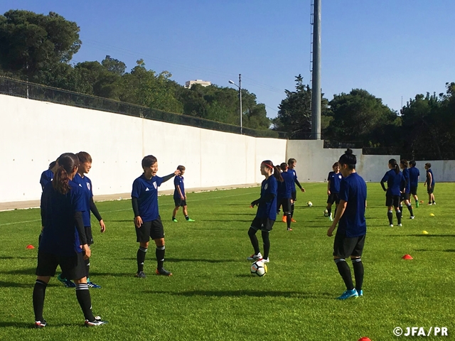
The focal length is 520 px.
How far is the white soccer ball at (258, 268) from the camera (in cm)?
882.8
